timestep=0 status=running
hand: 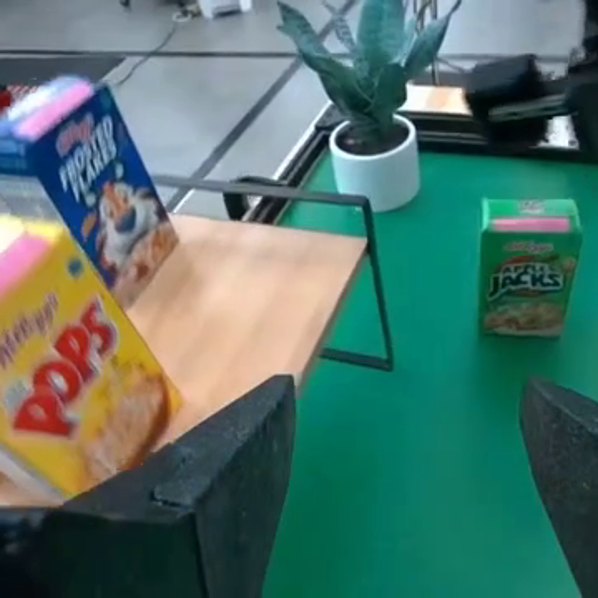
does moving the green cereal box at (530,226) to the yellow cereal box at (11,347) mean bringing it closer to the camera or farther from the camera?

closer

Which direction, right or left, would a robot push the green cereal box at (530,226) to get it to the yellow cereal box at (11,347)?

left

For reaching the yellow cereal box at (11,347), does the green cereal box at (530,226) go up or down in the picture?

down

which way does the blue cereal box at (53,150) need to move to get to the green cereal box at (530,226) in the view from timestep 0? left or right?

right

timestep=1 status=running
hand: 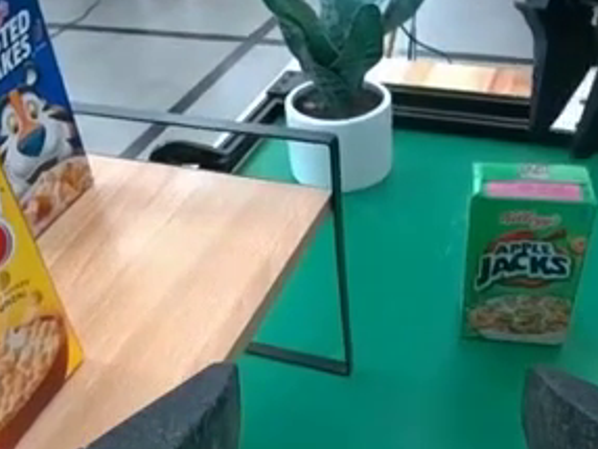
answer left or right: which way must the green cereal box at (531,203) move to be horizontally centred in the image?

left

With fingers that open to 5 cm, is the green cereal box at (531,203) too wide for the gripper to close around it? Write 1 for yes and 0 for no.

1

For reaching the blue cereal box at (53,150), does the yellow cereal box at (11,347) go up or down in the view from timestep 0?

up

